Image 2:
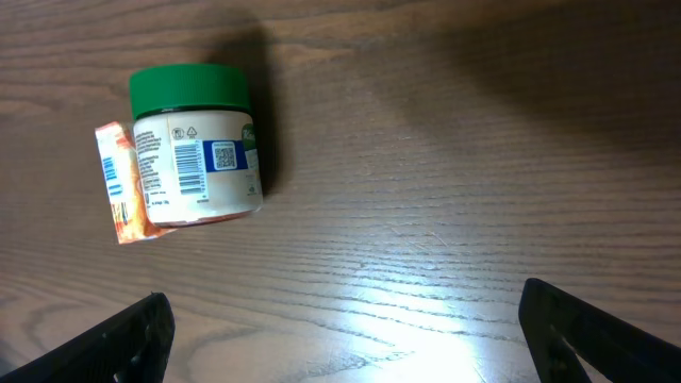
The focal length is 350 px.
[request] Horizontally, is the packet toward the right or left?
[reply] Left
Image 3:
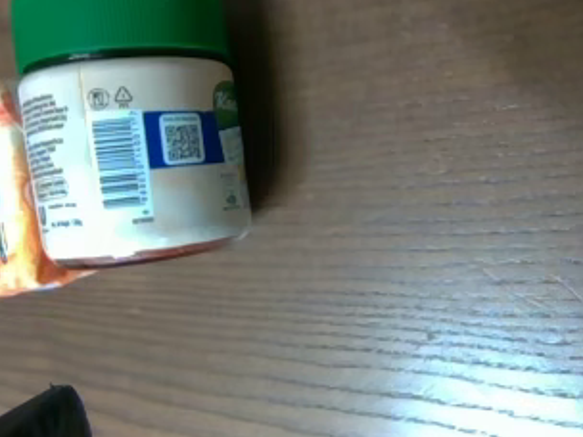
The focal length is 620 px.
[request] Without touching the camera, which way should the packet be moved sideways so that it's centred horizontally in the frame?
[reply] Right
